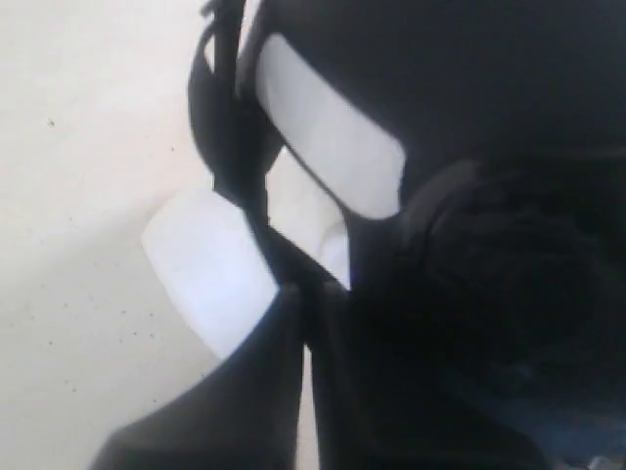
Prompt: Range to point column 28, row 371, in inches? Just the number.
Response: 12.4

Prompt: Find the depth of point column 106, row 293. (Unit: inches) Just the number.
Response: 13.6

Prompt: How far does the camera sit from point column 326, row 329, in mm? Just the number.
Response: 92

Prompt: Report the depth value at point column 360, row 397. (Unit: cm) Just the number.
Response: 6.7

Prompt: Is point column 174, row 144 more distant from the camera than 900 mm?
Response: no

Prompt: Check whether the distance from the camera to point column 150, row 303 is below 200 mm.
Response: no

